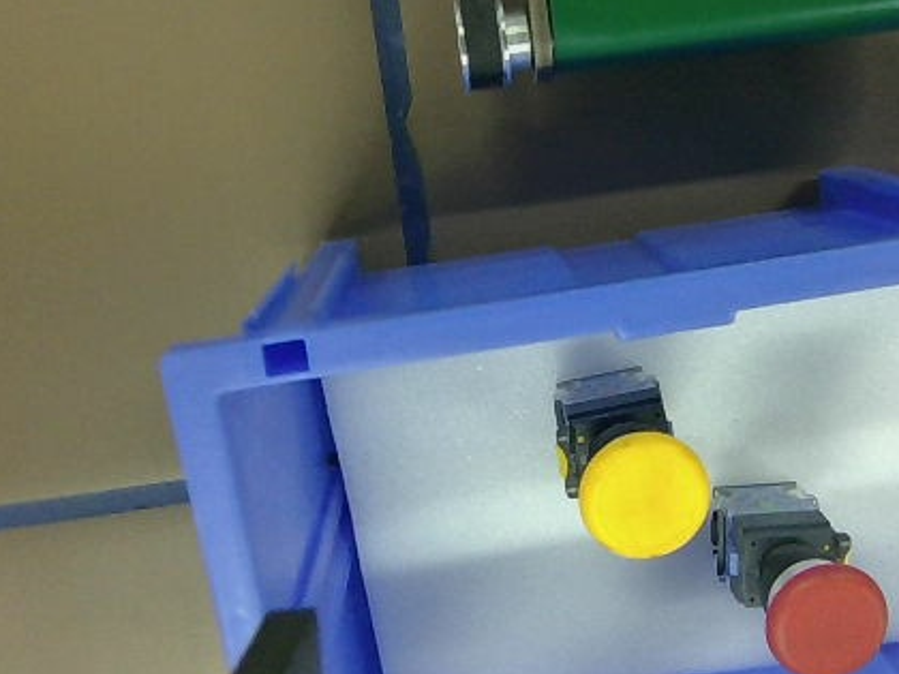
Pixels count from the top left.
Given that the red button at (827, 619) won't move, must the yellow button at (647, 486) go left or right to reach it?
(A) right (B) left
A
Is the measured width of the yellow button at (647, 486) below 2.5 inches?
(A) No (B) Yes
B
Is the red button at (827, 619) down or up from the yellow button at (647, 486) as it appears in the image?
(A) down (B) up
A
